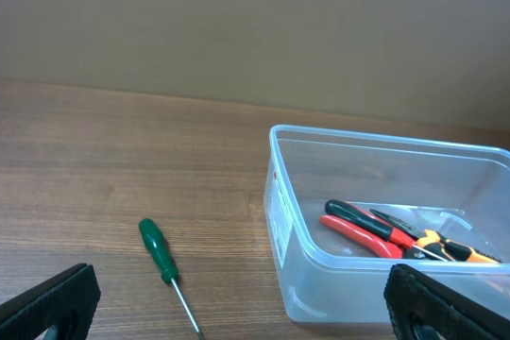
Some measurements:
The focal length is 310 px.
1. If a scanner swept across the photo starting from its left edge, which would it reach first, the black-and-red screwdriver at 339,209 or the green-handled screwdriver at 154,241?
The green-handled screwdriver
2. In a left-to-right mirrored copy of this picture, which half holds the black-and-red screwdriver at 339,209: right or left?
Left
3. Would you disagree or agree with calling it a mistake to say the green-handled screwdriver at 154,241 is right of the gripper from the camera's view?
Agree
